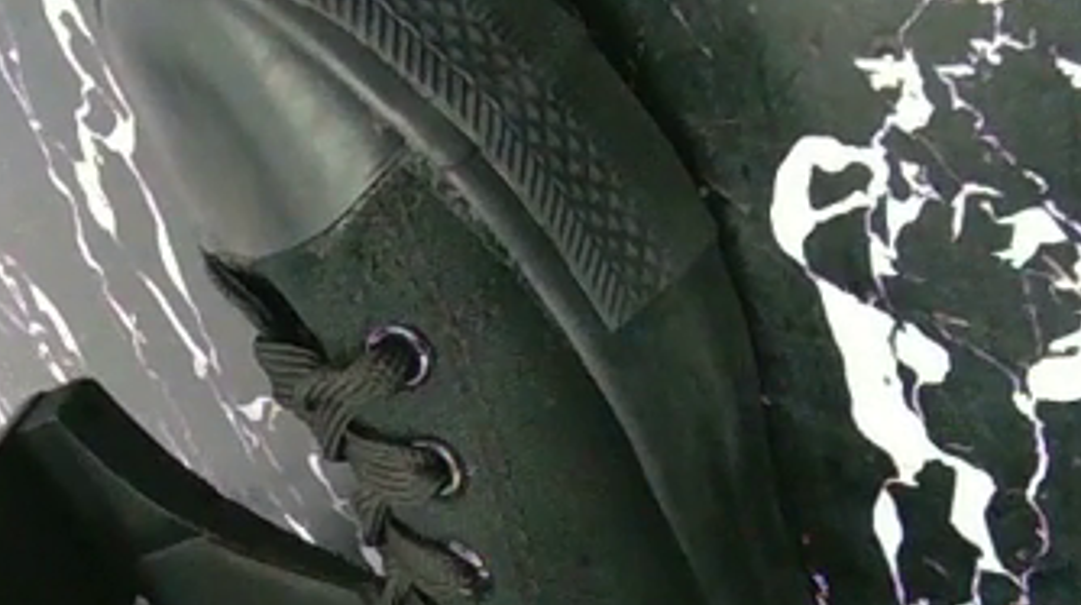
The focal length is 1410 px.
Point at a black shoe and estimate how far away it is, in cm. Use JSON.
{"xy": [412, 160], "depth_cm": 17.4}
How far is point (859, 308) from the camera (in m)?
0.181
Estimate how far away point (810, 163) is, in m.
0.173
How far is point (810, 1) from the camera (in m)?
0.158
